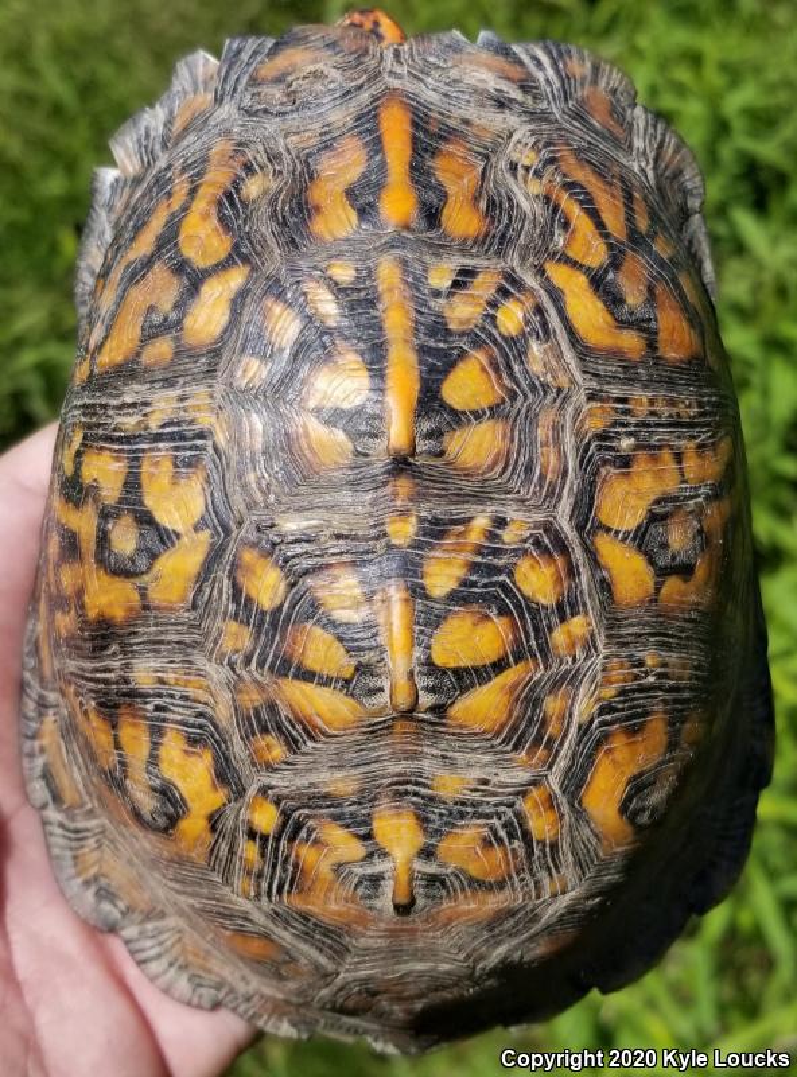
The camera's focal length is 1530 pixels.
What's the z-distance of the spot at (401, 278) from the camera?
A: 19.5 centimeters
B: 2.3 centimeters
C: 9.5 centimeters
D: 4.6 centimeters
A

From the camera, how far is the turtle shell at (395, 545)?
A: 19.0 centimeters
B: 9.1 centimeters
A

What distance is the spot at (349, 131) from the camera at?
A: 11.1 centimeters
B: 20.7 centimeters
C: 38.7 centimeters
B

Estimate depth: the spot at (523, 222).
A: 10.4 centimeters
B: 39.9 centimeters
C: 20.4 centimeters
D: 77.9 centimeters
C

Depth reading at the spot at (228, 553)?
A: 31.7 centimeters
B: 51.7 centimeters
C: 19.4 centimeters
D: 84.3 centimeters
C

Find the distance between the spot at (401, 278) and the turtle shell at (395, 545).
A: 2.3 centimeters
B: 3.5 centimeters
B

